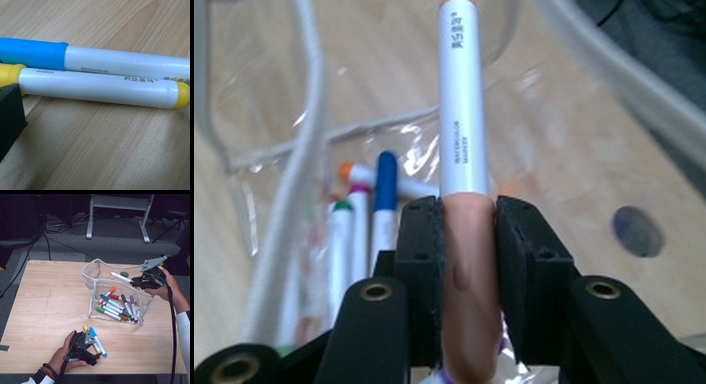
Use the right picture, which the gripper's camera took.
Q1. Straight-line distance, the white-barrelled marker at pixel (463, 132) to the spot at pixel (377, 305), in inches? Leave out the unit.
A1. 2.5

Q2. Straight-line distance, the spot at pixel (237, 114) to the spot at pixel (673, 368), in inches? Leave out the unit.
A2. 13.2

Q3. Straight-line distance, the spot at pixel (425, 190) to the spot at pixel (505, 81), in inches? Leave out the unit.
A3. 6.0

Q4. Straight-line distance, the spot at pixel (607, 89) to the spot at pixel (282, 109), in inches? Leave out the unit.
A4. 12.5

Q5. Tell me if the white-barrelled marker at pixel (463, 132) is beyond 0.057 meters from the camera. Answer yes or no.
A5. Yes

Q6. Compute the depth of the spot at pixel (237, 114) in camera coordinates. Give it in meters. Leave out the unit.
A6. 0.304

